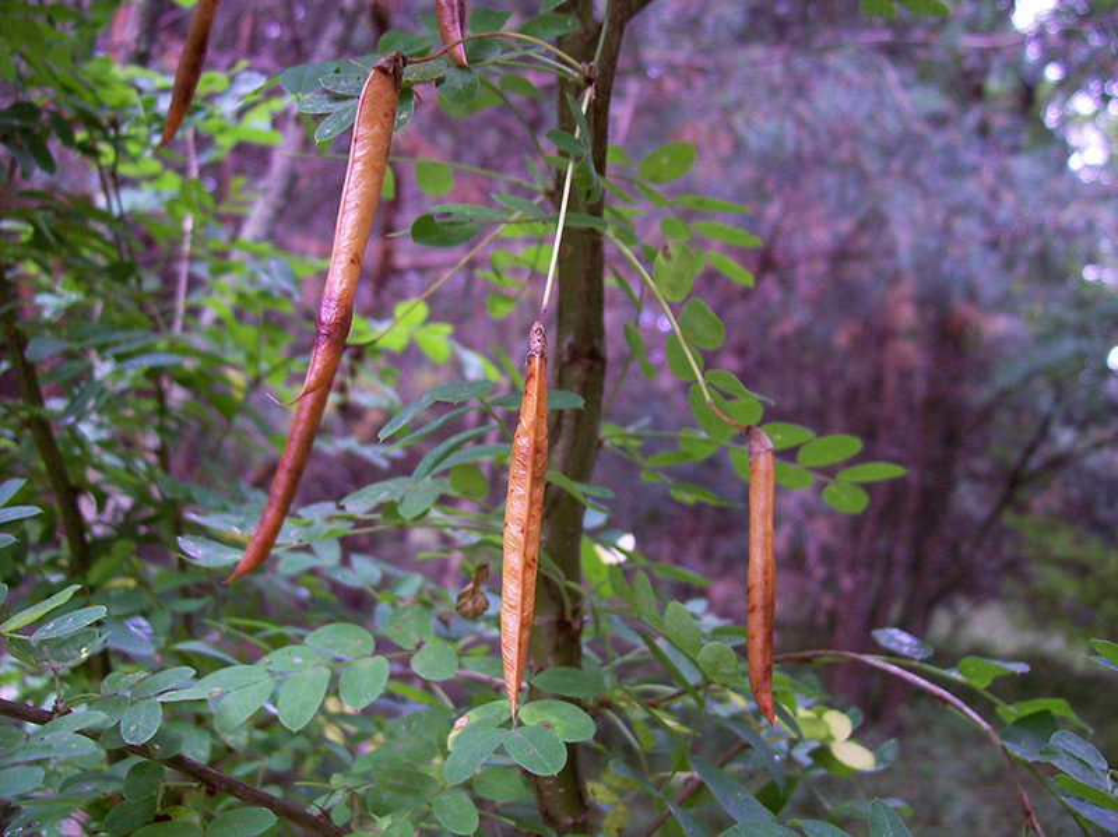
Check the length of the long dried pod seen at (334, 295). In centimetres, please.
5.8 cm
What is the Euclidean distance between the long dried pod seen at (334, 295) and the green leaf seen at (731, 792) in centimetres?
8.4 cm
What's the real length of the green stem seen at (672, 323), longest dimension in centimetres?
3.2 cm
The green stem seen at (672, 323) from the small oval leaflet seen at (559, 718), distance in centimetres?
5.3 cm
